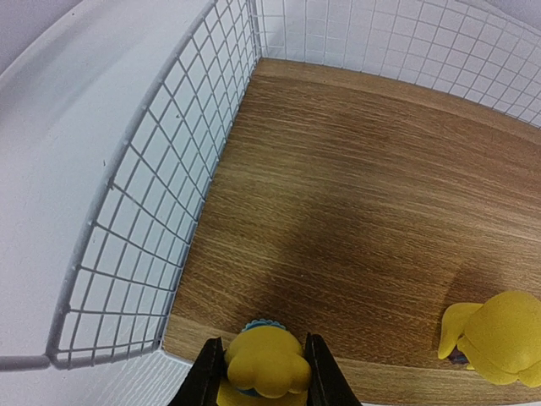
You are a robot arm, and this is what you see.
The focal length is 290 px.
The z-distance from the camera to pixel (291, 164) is 15 cm.
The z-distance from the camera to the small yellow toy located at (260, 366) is 7 cm.
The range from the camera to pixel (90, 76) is 22 cm.
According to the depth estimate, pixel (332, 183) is 15 cm from the camera.
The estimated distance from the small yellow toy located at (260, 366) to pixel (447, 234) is 12 cm.
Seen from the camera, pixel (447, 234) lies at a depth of 13 cm.
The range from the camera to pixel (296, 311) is 12 cm.
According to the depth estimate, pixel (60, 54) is 25 cm from the camera.
